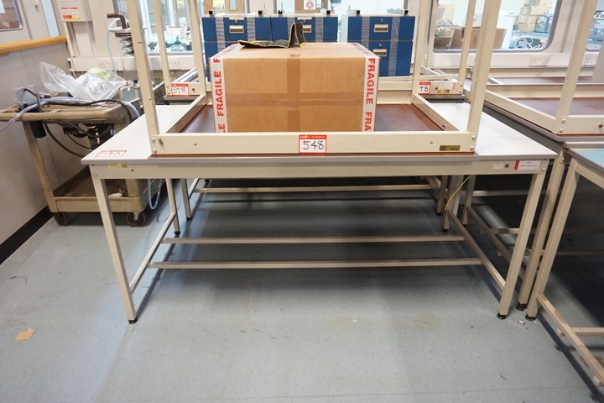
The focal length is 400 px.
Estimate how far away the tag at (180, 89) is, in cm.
252.6
